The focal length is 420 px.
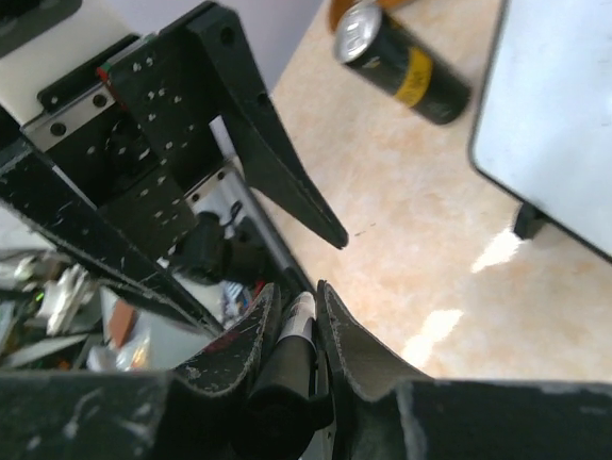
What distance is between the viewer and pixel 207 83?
19.8 centimetres

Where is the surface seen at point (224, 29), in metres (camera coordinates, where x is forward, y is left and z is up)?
(0.179, 0.035, 0.086)

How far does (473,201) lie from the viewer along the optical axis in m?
0.391

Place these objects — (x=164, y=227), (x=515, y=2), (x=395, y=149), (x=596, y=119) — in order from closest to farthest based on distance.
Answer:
(x=164, y=227)
(x=596, y=119)
(x=515, y=2)
(x=395, y=149)

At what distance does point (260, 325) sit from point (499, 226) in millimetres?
319

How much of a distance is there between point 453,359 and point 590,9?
27.7 cm

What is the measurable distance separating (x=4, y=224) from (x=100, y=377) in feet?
1.700

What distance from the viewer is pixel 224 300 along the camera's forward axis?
68.1 cm

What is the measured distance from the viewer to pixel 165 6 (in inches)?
25.84

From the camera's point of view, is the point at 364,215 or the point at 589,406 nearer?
the point at 589,406

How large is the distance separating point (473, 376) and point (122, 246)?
0.994ft

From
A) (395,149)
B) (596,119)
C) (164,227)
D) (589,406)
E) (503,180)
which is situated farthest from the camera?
(395,149)

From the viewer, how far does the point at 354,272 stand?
1.586 feet

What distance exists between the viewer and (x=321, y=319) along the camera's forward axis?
0.114 m

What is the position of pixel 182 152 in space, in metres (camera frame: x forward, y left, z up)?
(0.211, 0.062, 0.039)

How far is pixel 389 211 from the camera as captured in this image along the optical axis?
468mm

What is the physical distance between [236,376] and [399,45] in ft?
1.117

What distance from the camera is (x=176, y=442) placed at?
3.1cm

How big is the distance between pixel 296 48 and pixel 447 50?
0.385 m

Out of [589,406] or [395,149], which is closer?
[589,406]

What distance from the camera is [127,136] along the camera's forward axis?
194 mm

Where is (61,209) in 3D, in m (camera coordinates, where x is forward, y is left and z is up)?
(0.159, 0.093, 0.008)

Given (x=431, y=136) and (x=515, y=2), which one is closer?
(x=515, y=2)
